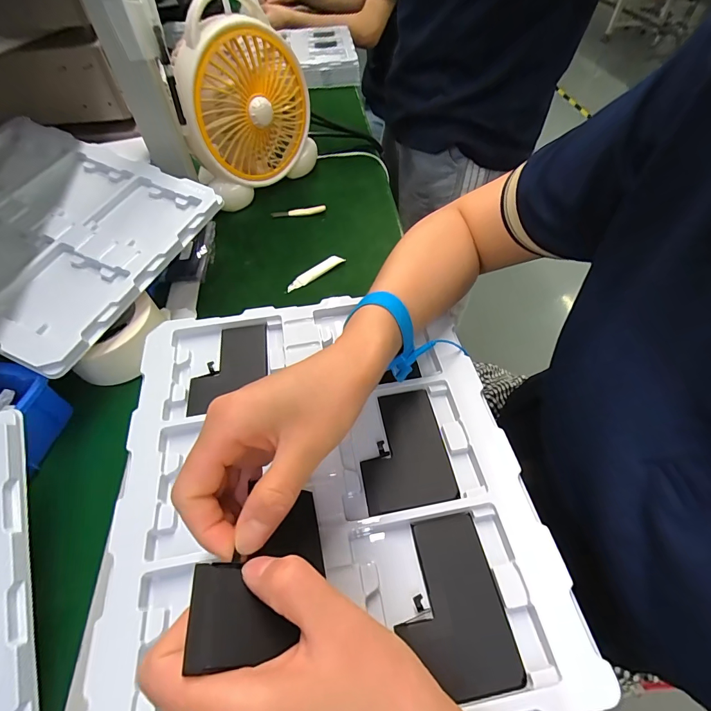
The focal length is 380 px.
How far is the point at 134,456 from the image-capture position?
28.1cm

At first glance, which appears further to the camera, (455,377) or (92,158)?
(92,158)

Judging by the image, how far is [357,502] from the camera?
26.6cm

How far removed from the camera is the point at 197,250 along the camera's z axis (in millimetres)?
535

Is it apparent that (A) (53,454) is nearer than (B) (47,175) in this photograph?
Yes

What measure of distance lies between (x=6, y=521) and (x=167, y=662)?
0.698 ft

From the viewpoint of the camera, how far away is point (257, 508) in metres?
0.18

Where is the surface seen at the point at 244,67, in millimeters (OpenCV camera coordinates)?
(-160, -415, 548)

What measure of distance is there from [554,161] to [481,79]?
1.309 feet

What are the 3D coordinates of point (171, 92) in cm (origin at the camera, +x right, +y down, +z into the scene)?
(-22.2, -31.7, 45.7)

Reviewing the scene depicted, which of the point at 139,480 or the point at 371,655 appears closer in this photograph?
the point at 371,655

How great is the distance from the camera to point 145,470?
10.81 inches

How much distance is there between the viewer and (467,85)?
57.2 centimetres

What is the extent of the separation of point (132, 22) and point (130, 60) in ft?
0.11

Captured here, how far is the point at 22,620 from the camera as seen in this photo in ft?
0.82

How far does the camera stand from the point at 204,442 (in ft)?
0.60

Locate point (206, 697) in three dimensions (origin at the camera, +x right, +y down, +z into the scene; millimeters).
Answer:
(-52, 119, 132)

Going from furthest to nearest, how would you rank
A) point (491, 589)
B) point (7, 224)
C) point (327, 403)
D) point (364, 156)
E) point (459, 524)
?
point (364, 156) > point (7, 224) > point (459, 524) > point (491, 589) > point (327, 403)

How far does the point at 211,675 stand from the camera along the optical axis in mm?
138

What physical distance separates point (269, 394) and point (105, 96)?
0.59m

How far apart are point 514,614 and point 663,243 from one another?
22.9 centimetres

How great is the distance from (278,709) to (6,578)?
0.24 metres

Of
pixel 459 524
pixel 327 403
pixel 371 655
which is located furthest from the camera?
pixel 459 524
